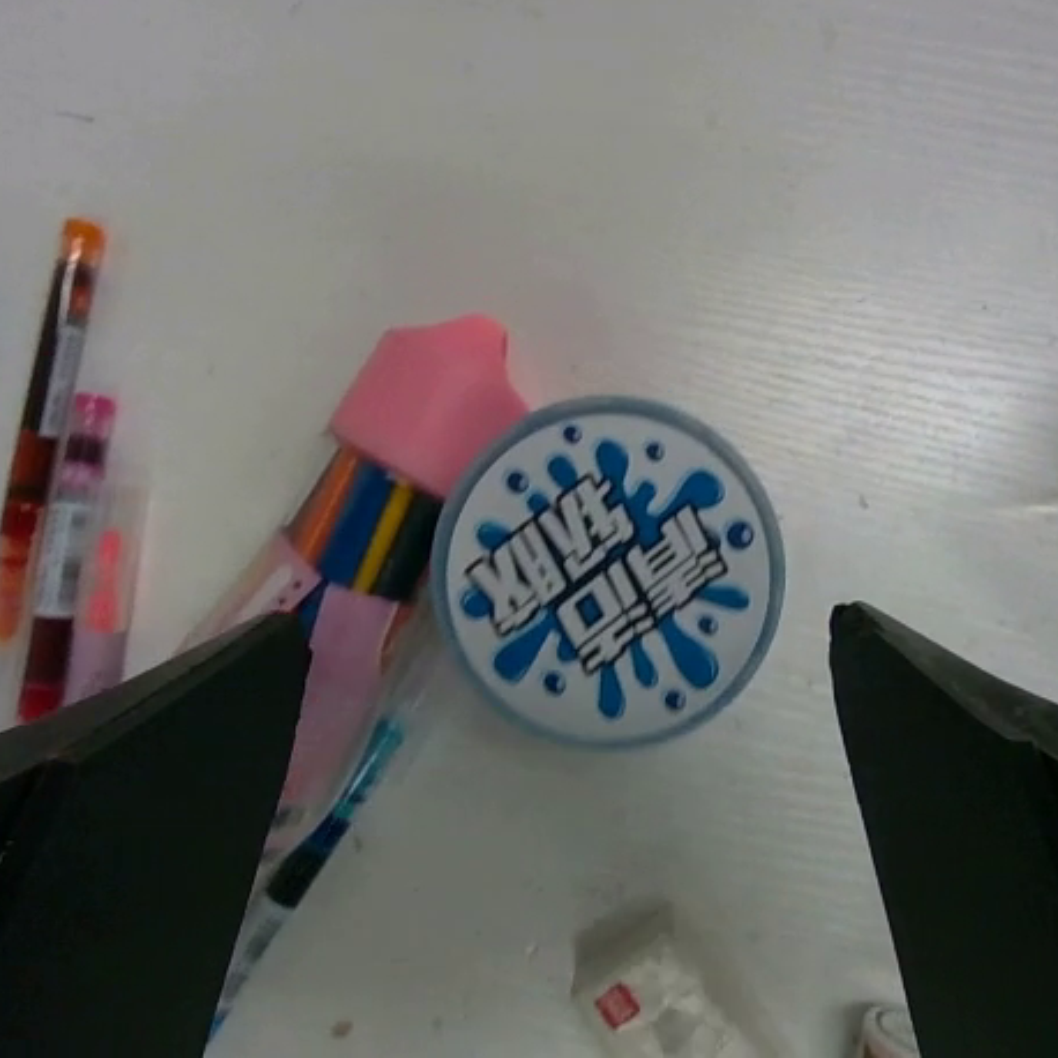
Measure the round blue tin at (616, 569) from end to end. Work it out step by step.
Actual size: about 6.2 cm
Edge pixels: (489, 697), (734, 452)
Apparent size = sqrt((734 - 489)^2 + (697 - 452)^2) = 346 px
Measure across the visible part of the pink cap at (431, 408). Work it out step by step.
Actual size: about 4.0 cm
Edge pixels: (392, 467), (491, 319)
Apparent size = sqrt((491 - 392)^2 + (467 - 319)^2) = 178 px
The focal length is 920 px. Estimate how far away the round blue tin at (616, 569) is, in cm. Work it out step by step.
Distance from the camera = focal length * actual size / apparent size = 920 * 6.2 / 346 = 16.5 cm
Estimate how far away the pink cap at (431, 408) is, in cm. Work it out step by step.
Distance from the camera = focal length * actual size / apparent size = 920 * 4.0 / 178 = 20.7 cm
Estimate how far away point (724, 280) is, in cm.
23.6
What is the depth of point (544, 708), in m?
0.162
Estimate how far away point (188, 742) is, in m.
0.107
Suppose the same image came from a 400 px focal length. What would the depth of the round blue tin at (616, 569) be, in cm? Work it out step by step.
Distance from the camera = focal length * actual size / apparent size = 400 * 6.2 / 346 = 7.2 cm
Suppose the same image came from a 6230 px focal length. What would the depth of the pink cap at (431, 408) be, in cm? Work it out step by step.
Distance from the camera = focal length * actual size / apparent size = 6230 * 4.0 / 178 = 140.0 cm
